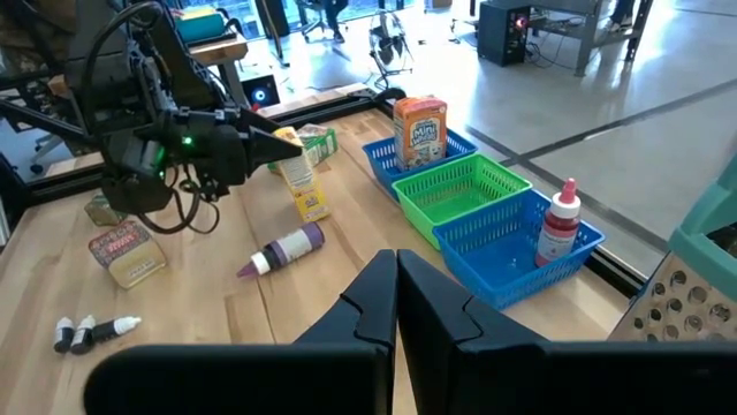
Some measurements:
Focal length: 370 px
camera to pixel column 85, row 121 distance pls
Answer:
The camera is 394 millimetres from pixel column 85, row 121.
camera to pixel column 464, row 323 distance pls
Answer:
The camera is 64 millimetres from pixel column 464, row 323.
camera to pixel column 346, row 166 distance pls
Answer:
The camera is 682 millimetres from pixel column 346, row 166.
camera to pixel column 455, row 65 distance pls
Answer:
The camera is 3580 millimetres from pixel column 455, row 65.
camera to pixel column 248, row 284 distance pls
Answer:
The camera is 476 millimetres from pixel column 248, row 284.
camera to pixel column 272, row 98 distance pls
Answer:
The camera is 2484 millimetres from pixel column 272, row 98.
